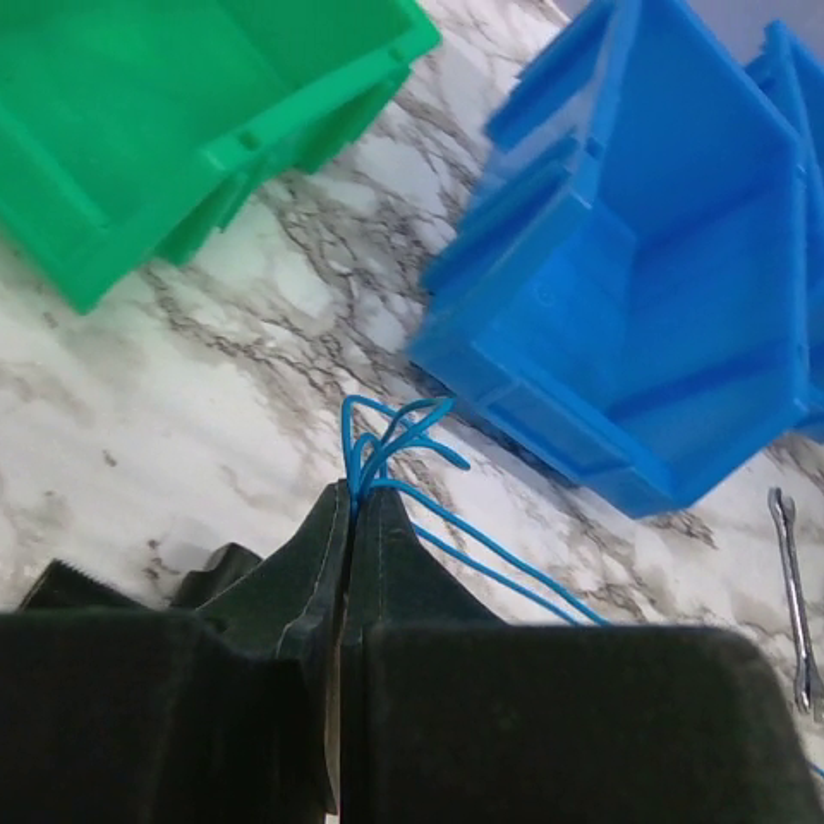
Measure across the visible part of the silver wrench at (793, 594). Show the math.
True size ≈ 14.9 cm
Edge pixels: (774, 488), (816, 719)
Size in the image = √((816 − 774)² + (719 − 488)²) = 235 px
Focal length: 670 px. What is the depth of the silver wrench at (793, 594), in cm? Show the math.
Depth = focal length × true size / size in the image = 670 × 14.9 / 235 = 42.5 cm
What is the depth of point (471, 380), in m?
0.29
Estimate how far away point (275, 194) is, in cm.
30.7
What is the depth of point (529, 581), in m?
0.32
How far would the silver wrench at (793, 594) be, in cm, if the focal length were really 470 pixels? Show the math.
Depth = focal length × true size / size in the image = 470 × 14.9 / 235 = 29.8 cm
